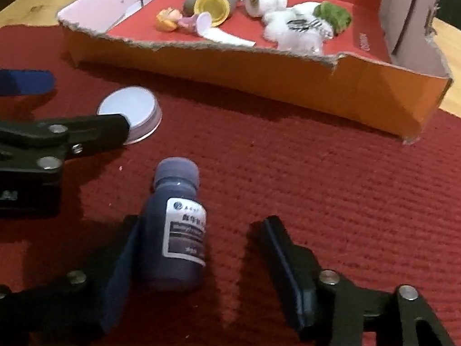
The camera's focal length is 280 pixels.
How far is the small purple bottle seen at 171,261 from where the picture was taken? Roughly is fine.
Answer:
It's 10 centimeters away.
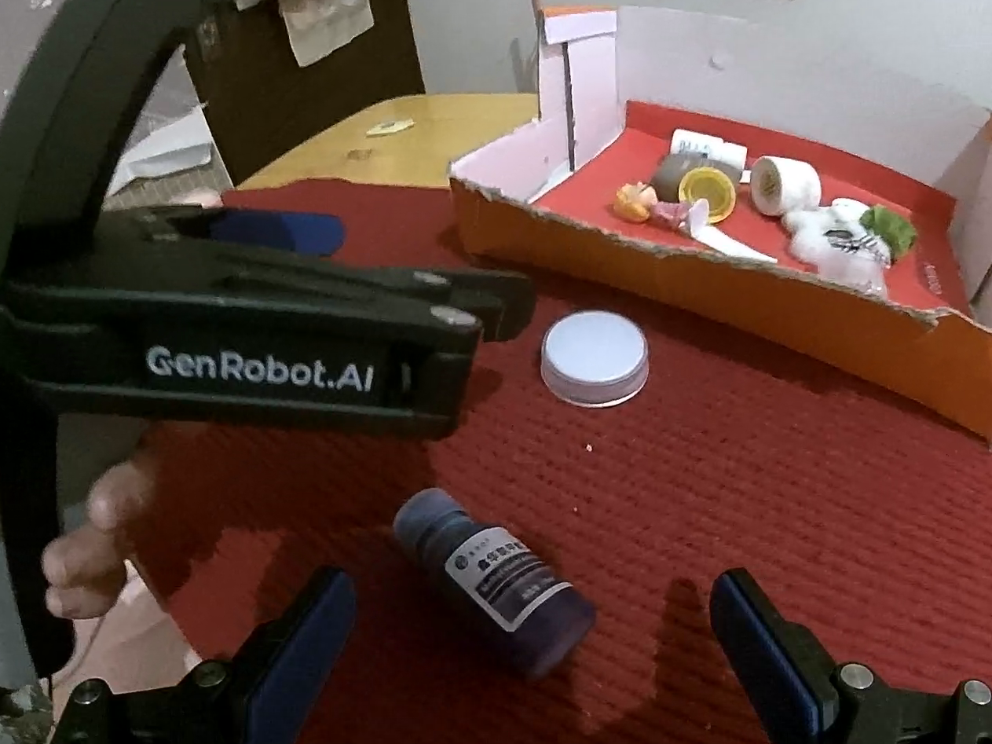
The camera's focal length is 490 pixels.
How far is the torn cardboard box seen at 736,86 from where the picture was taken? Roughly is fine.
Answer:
It's 25 centimeters away.
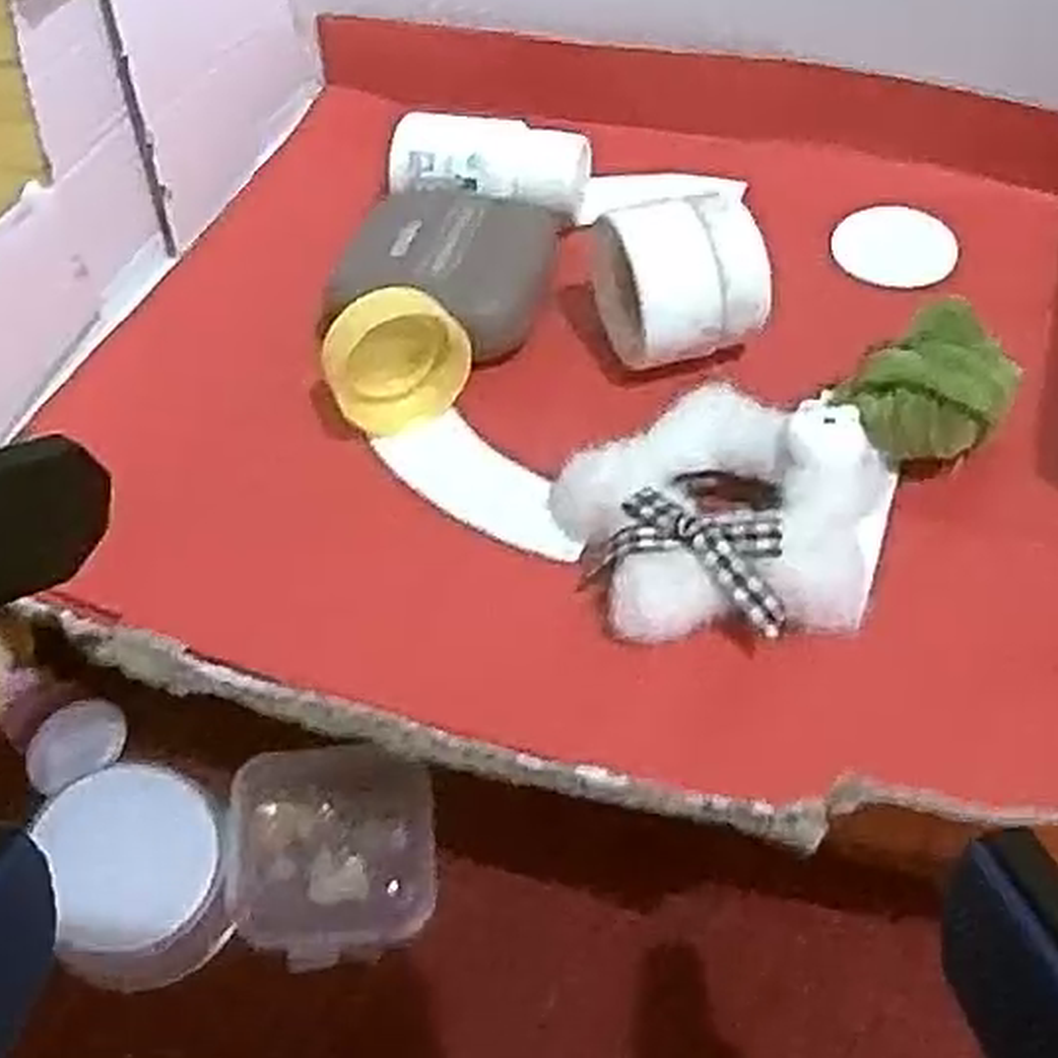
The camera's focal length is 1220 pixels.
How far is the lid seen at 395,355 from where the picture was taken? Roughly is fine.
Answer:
It's 26 centimeters away.
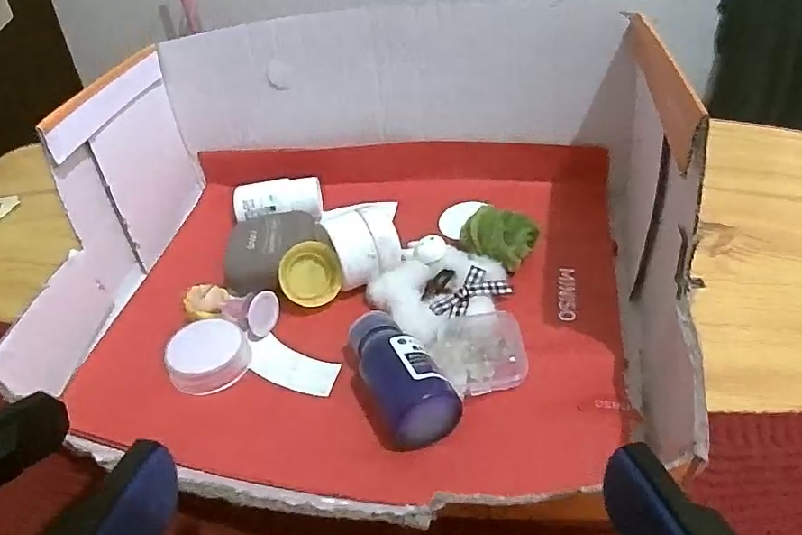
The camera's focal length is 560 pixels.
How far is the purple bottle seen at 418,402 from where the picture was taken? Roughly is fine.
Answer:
It's 19 centimeters away.
